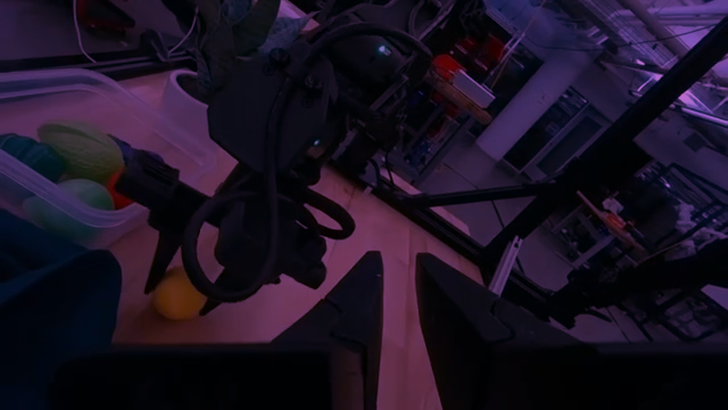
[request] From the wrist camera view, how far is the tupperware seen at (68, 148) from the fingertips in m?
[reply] 0.368
